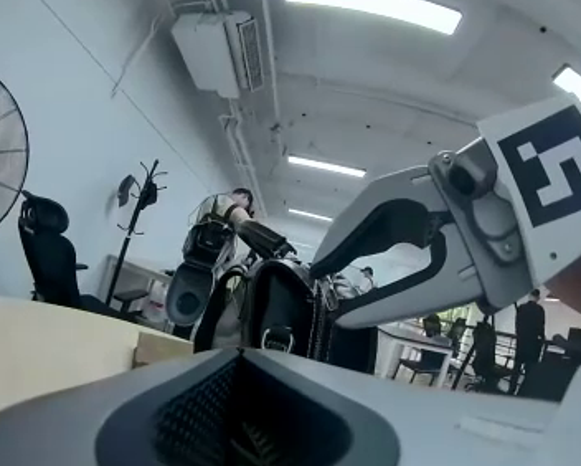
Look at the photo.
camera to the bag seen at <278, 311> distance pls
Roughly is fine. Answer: 0.2 meters
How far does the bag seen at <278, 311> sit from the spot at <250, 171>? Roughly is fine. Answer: 4.4 meters
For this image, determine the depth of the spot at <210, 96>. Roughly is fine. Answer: 3.1 meters
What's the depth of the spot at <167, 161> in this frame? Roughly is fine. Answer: 2.5 meters
